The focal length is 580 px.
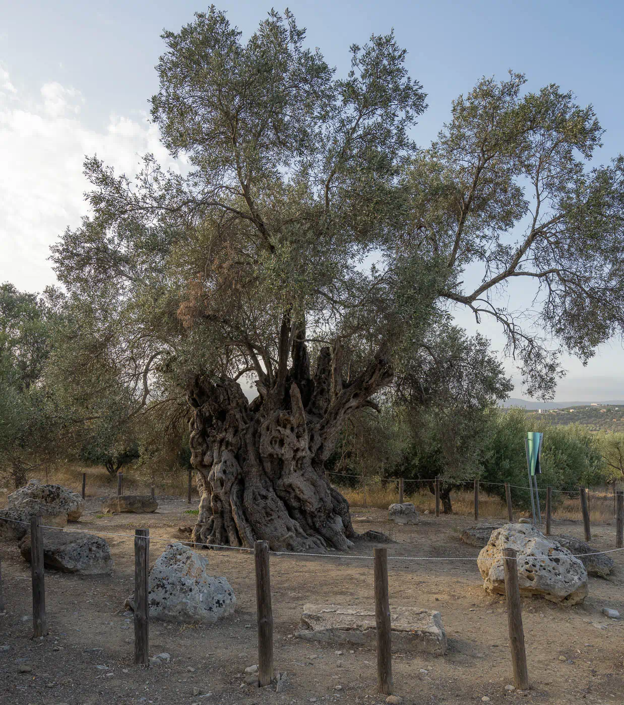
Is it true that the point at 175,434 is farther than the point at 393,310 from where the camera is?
Yes

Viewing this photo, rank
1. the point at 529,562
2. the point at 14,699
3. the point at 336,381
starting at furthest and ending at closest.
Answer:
the point at 336,381 → the point at 529,562 → the point at 14,699

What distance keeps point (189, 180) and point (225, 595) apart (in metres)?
7.81

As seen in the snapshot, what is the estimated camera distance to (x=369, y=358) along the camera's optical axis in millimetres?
13516

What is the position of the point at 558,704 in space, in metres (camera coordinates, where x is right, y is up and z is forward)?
(2.14, -3.06, 5.07)

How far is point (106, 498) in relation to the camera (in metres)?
19.0

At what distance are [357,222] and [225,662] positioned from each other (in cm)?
765

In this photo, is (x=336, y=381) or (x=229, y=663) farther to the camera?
(x=336, y=381)

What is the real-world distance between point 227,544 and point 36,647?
6127 millimetres

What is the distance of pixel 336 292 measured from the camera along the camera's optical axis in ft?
33.9

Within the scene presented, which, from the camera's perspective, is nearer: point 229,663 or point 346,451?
point 229,663

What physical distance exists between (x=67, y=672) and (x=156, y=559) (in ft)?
16.6

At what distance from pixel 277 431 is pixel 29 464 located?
6438 millimetres

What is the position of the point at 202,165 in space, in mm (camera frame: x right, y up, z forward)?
(-2106, 3587, 11203)

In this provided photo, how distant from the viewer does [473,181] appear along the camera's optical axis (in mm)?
12820

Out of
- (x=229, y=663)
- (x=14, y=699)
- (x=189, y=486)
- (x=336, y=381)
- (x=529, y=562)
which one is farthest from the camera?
(x=189, y=486)

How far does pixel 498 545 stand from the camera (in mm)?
8742

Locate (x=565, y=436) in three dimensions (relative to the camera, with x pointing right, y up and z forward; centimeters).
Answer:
(1117, -370, 2572)

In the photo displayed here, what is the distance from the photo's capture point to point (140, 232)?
35.8 feet

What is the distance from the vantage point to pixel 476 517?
62.3ft

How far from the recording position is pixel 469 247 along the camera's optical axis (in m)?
13.6

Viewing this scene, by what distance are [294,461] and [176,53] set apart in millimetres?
8461

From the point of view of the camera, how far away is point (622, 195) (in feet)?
39.8
